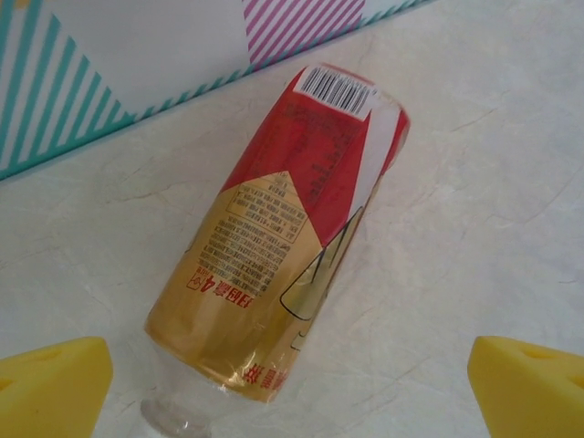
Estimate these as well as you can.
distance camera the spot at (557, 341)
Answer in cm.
about 19.0 cm

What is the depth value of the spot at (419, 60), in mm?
about 235 mm

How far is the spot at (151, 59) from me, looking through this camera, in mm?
about 200 mm

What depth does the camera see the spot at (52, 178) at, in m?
about 0.211 m

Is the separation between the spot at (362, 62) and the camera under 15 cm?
no

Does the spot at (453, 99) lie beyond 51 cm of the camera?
no

